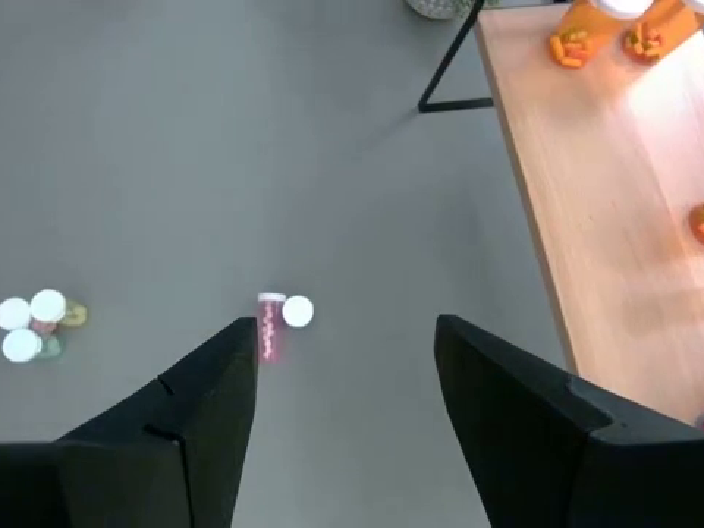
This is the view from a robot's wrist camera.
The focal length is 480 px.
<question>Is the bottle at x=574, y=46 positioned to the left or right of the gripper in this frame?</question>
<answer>right</answer>
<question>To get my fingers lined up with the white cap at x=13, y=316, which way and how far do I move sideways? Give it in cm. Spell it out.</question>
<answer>left twenty-five centimetres</answer>
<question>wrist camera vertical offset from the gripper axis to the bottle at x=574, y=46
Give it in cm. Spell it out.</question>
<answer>up eight centimetres</answer>
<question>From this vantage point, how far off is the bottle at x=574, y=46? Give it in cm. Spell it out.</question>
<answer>thirty-seven centimetres</answer>
